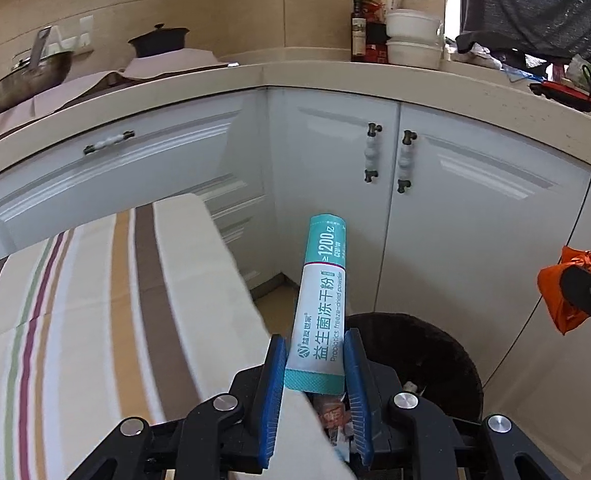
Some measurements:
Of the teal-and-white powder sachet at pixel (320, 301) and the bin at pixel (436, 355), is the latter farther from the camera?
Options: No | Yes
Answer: Yes
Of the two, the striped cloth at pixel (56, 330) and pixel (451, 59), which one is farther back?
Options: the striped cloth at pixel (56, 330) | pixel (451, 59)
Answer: pixel (451, 59)
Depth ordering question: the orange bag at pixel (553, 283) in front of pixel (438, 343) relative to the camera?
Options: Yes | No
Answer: Yes
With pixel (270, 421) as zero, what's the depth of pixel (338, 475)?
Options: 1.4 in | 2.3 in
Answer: 2.3 in
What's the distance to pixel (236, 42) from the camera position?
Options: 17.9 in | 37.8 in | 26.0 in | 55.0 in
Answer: 37.8 in
